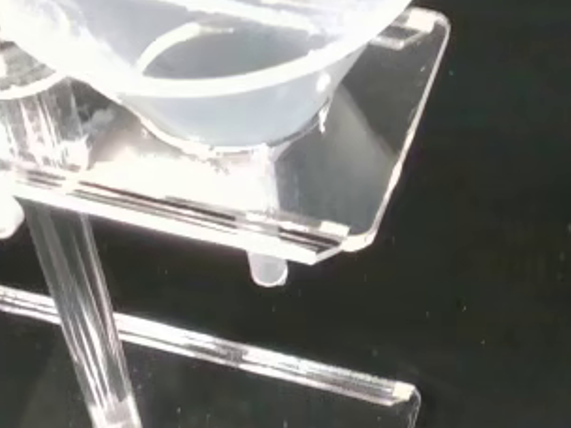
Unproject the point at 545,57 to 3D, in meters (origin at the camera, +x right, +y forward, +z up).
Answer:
(0.124, 0.542, 0.075)

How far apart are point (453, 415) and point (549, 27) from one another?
0.23 metres

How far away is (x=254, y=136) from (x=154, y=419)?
203 mm

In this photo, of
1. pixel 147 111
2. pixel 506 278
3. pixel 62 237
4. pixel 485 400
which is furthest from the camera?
pixel 506 278

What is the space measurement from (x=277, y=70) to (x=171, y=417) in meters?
0.23

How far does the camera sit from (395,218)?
0.48 meters

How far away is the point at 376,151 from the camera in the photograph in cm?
24.4

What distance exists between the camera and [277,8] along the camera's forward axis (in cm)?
25.9

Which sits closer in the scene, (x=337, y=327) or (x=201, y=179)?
(x=201, y=179)

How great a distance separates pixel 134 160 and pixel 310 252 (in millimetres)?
45

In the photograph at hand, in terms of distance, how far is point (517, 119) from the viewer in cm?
51.4

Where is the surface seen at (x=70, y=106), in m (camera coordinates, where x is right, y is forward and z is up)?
(-0.047, 0.261, 0.024)

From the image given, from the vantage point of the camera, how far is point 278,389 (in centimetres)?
42.0

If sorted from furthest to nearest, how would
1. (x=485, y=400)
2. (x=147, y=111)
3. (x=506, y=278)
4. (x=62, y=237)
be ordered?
(x=506, y=278), (x=485, y=400), (x=62, y=237), (x=147, y=111)

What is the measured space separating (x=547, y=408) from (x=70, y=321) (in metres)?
0.18

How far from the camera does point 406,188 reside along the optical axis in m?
0.49

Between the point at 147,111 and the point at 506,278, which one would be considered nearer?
the point at 147,111

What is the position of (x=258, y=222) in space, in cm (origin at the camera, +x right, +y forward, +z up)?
(-0.6, 23.7, -0.2)

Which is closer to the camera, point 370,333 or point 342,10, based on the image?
point 342,10

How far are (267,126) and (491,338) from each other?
0.743ft

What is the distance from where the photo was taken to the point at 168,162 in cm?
24.8

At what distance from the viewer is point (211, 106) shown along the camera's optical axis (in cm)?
21.9

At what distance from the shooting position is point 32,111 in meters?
0.26
